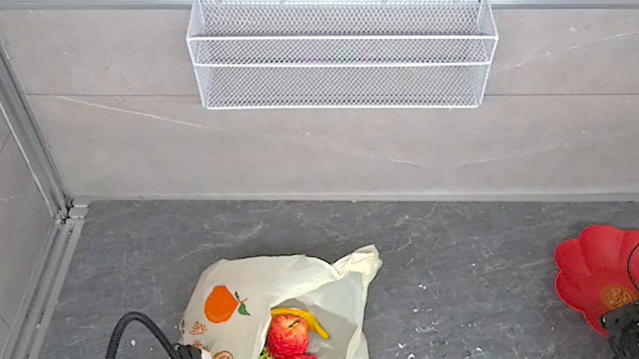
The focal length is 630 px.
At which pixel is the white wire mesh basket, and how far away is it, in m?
(299, 58), 0.954 m
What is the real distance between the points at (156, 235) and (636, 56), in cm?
88.7
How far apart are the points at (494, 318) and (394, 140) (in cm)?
36.6
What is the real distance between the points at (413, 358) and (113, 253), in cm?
57.7
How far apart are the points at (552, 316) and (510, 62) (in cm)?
42.8
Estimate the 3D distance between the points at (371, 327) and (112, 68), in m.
0.605
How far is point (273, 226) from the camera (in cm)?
119.5
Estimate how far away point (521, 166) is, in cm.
120.8
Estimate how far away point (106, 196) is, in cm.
125.3
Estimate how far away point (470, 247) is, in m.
1.159
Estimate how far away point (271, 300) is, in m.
0.823
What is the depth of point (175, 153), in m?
1.175
